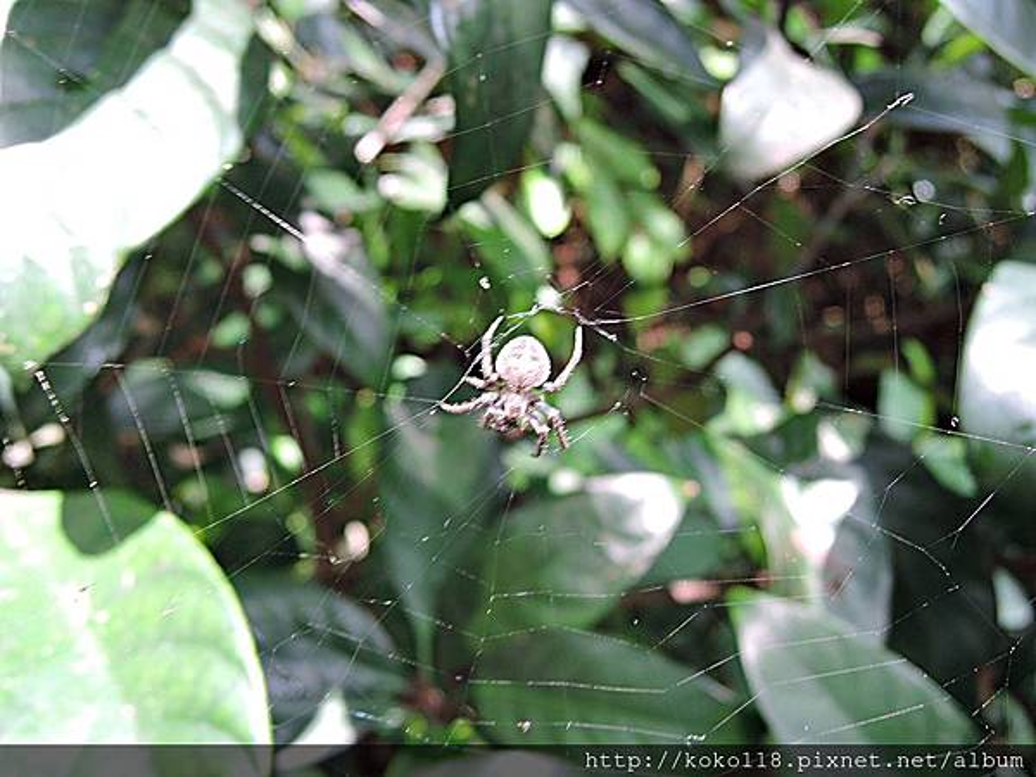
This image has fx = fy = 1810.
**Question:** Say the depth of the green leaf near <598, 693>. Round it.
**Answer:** 51 cm

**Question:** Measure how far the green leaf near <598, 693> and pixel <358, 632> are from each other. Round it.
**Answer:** 7 cm

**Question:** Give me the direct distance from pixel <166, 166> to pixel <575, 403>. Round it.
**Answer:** 21 cm

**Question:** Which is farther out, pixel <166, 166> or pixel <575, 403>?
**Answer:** pixel <575, 403>

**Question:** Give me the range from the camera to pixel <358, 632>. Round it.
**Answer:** 53 cm

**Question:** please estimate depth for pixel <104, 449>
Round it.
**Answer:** 53 cm

